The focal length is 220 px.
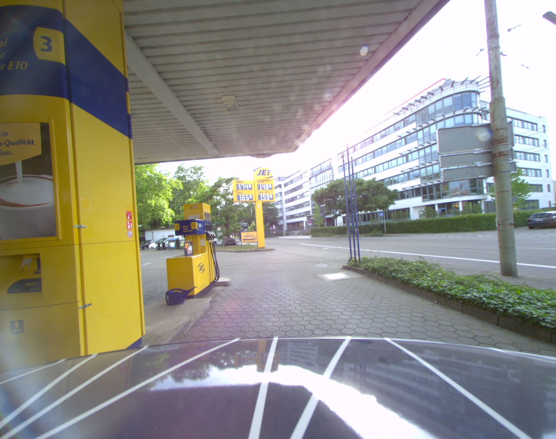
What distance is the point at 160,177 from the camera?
35.5 m

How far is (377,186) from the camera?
31720 millimetres

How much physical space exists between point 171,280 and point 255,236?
62.6ft

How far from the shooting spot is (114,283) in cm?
236

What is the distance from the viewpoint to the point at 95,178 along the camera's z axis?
2.26 metres

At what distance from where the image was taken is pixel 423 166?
116 ft

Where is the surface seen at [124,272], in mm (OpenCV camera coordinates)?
(-1800, 629, 2512)

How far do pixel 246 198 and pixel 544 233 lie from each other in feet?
82.0

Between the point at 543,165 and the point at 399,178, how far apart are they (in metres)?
33.9

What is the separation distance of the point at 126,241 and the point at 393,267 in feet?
21.2

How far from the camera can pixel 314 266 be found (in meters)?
10.4

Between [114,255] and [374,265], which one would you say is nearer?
[114,255]

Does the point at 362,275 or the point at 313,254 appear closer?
the point at 362,275

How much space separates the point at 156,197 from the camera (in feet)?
116

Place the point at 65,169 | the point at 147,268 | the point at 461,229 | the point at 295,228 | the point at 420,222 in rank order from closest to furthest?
the point at 65,169
the point at 147,268
the point at 461,229
the point at 420,222
the point at 295,228

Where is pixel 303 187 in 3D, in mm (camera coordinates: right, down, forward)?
(8457, -10283, 70757)

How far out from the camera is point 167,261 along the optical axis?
53.1 ft

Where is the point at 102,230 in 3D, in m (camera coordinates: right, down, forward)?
(-1.85, 0.12, 2.27)

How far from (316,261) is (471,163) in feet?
24.8

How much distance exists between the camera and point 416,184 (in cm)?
3659

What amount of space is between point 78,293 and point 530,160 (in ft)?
220

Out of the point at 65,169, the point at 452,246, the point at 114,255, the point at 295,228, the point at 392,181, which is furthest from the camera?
the point at 295,228

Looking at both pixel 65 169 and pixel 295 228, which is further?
pixel 295 228
